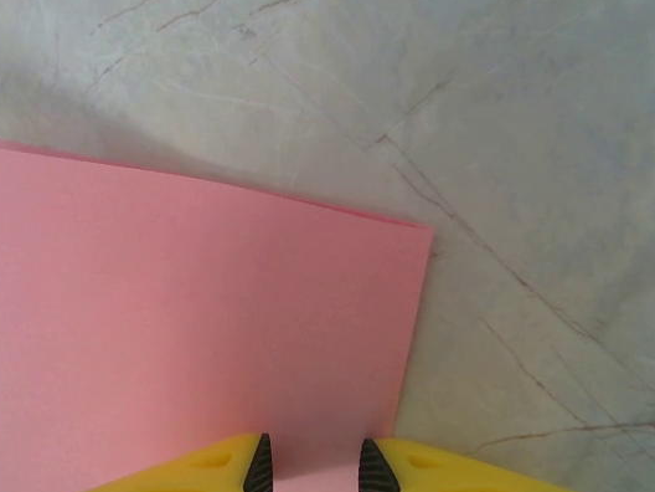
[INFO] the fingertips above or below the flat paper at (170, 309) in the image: Below.
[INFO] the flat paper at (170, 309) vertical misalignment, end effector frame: Up: 1.0 inches.
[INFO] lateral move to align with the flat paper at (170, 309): Left: 1.1 inches.
